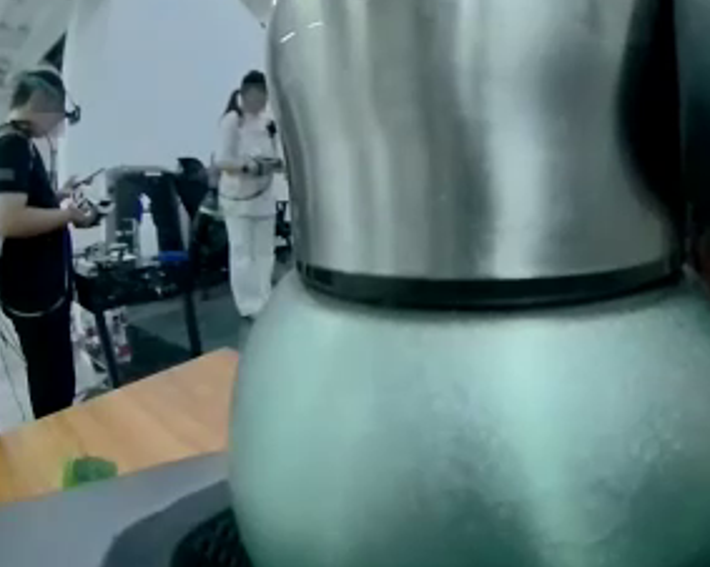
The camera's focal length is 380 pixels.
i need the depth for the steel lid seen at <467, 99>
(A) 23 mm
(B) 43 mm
(B)
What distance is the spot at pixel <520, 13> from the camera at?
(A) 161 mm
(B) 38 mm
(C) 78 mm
(B)
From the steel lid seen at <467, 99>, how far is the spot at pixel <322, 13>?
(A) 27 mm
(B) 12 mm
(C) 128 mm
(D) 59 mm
(A)
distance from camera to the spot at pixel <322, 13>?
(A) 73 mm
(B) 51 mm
(B)
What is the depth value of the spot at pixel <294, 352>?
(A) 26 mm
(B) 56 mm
(B)
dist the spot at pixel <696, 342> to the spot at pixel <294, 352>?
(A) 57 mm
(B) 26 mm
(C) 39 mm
(A)
